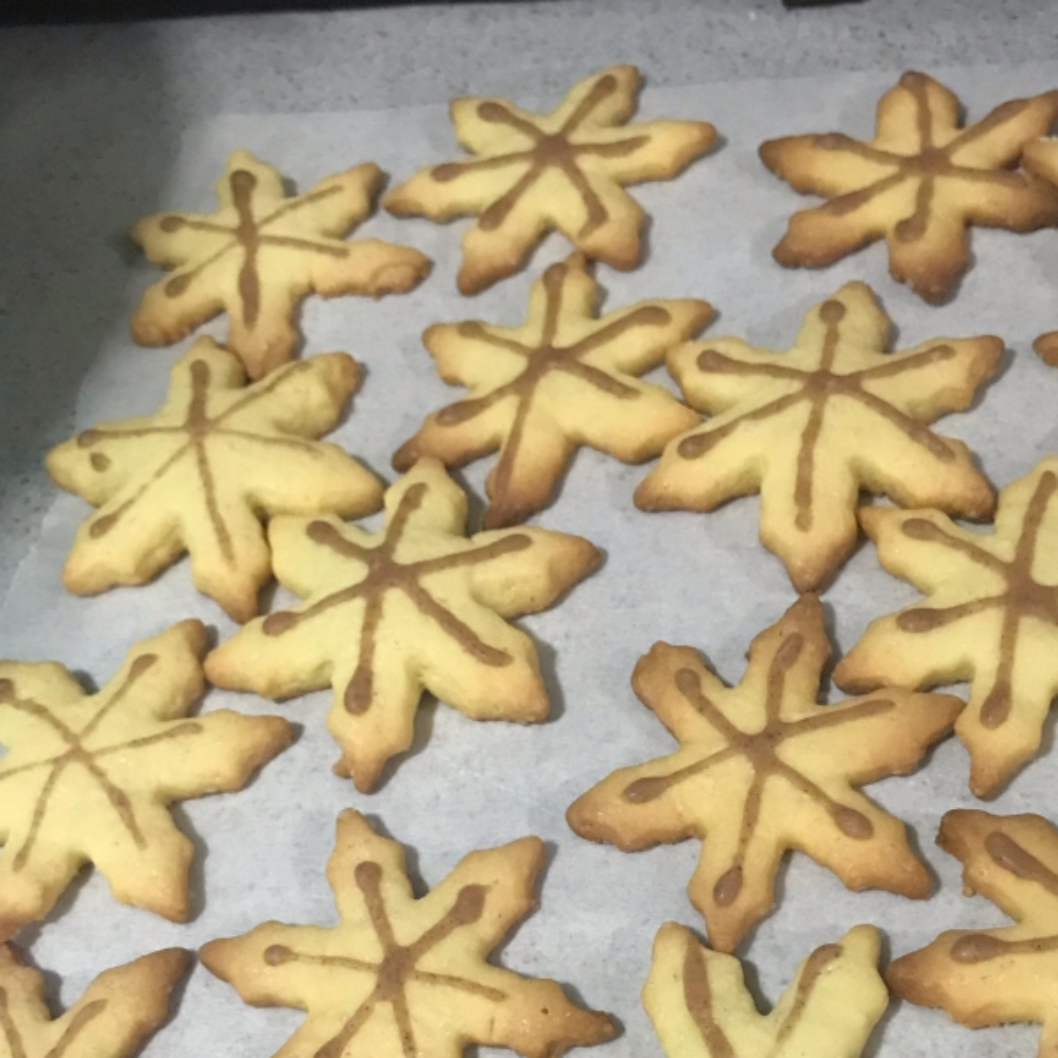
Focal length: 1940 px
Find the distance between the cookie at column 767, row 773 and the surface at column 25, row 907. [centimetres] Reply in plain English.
The distance is about 16.0 centimeters.
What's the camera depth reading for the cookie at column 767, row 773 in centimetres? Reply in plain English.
Its depth is about 40.1 centimeters.
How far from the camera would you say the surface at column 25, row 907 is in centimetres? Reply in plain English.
It's roughly 41.3 centimeters from the lens.
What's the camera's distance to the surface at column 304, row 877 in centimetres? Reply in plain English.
Its depth is about 41.8 centimeters.
